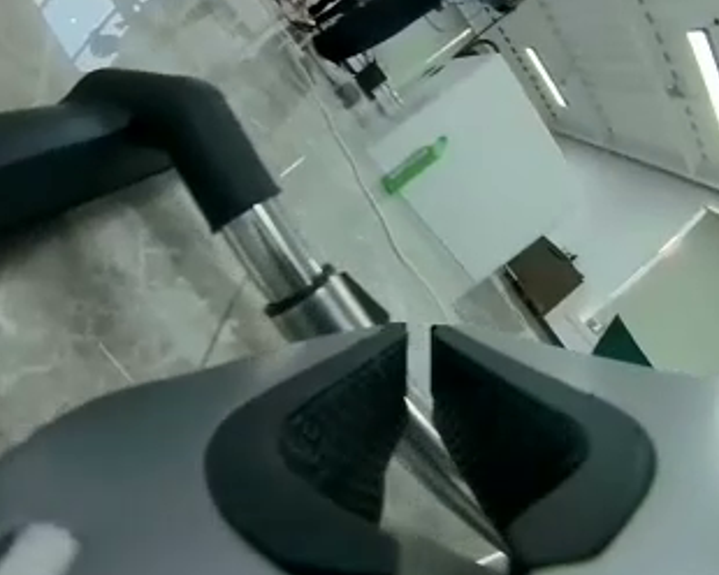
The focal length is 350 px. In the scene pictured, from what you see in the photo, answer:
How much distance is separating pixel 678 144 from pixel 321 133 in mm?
4546

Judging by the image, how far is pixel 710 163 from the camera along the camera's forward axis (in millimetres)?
2765

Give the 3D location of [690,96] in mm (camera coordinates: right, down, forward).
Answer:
(3497, -1736, 2313)

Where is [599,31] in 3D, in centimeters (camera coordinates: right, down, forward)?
(289.6, -290.0, 278.8)

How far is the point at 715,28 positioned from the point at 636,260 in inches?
103.81

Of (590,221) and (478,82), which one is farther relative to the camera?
(590,221)

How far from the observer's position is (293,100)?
25.89 inches

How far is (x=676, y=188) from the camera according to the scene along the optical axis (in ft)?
10.708

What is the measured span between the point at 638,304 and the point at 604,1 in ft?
11.275

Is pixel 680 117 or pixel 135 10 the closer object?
pixel 135 10

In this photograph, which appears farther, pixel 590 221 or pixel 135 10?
pixel 590 221

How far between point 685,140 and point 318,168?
15.154 feet

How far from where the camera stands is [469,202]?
1.182 m

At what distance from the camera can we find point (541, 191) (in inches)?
45.84

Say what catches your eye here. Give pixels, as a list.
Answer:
- nozzle [26,177]

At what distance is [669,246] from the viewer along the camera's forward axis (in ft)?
10.213

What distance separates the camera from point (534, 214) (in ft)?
4.002

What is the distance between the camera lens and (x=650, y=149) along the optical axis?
3635 mm
